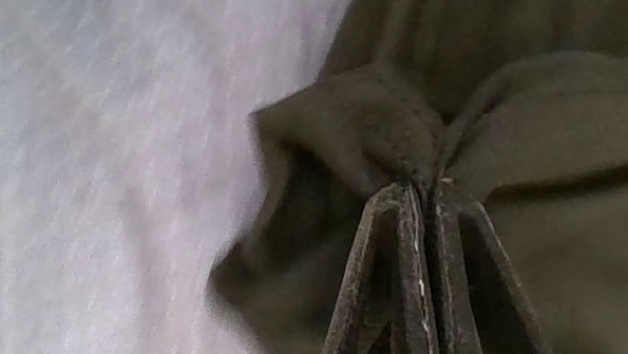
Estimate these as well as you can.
The distance from the camera to pixel (193, 44) is 17.9 centimeters.
A string stretched from pixel (193, 44) to pixel (520, 131) would measure 8.4 centimeters.
The depth of pixel (520, 131) is 15.6 centimeters.
Measured from the camera, pixel (167, 343) is 19.6 centimeters away.
